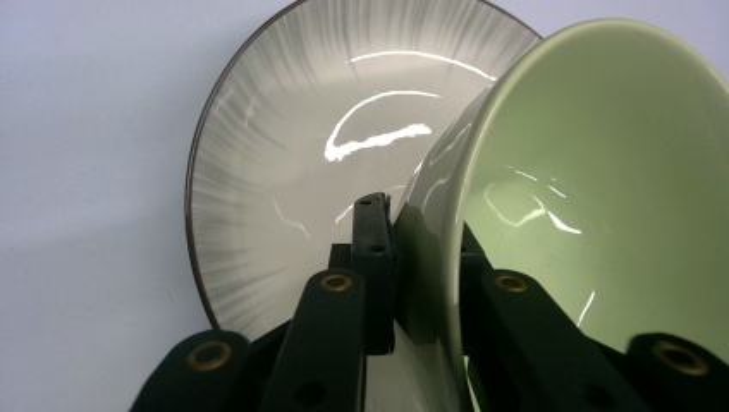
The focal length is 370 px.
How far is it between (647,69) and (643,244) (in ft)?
0.30

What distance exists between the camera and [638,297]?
17.1 cm

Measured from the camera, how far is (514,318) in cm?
6.3

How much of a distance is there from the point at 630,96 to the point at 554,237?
75 mm

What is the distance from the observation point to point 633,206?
0.562 feet

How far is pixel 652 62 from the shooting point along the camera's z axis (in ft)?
0.38

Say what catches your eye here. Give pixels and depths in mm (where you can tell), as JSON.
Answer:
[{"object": "grey plate", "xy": [284, 172]}, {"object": "green bowl", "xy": [602, 172], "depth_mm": 170}]

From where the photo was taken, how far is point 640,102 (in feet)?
0.45

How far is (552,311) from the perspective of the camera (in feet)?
0.21

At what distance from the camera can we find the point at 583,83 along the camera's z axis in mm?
129

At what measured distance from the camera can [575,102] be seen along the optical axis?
0.14m

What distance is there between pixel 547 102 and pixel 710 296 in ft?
0.36

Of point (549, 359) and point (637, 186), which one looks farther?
point (637, 186)

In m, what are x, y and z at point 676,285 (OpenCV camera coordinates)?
(0.139, 0.035, 0.165)

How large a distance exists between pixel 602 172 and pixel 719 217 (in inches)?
1.77

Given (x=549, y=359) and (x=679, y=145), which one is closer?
(x=549, y=359)

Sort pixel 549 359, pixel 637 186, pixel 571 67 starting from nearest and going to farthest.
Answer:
1. pixel 549 359
2. pixel 571 67
3. pixel 637 186

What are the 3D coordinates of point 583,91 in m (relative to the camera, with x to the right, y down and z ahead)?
(0.080, -0.042, 0.135)
